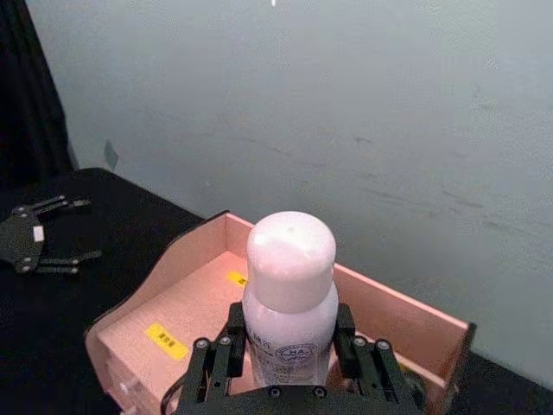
How far into the scene is the bottle near (289, 285), counting from the camera? In meters, please. Roughly is fine.

around 0.12 m

How far is point (542, 307) from where the picture was taken? In meters, please. Roughly is fine.

around 0.34 m

Which is closest to the camera between the box near (186, 303) and point (232, 200)?

the box near (186, 303)

which of point (59, 281) and point (34, 46) does the camera see from farther away

point (34, 46)

